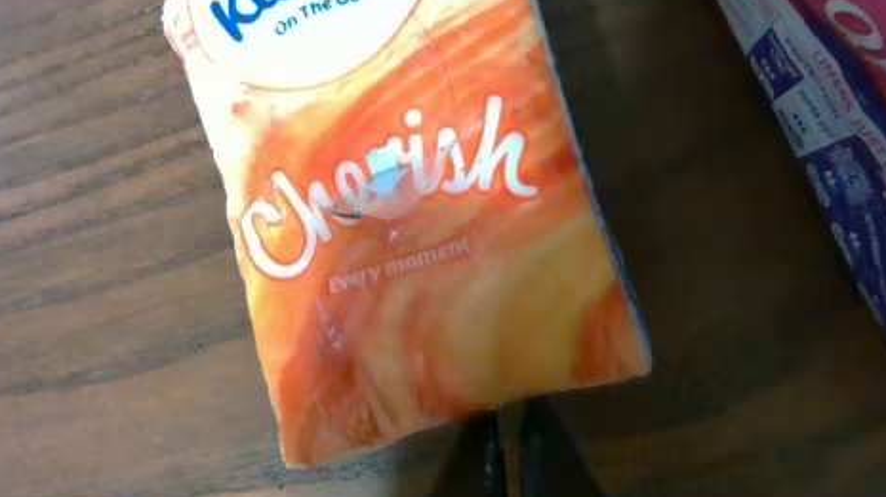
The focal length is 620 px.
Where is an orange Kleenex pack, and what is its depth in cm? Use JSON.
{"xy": [443, 309], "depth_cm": 7.8}
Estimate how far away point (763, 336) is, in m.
0.10
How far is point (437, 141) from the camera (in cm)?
7.9
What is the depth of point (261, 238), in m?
0.08
